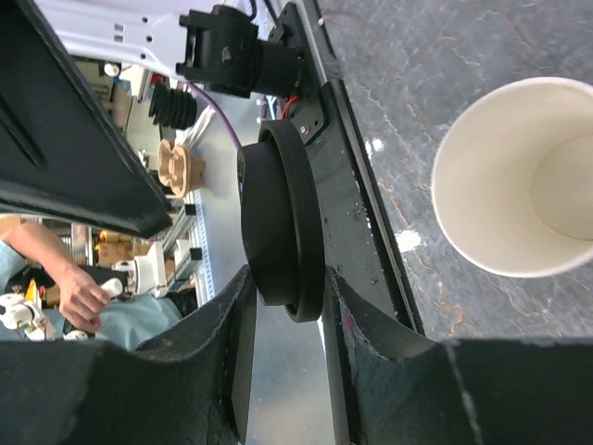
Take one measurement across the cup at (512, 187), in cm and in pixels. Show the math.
Real size ≈ 8.7 cm
Endpoints: (512, 83), (512, 276)
Size in pixels = 276 - 83 = 193 px
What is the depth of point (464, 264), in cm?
28.2
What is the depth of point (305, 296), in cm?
13.0
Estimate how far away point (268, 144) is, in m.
0.141
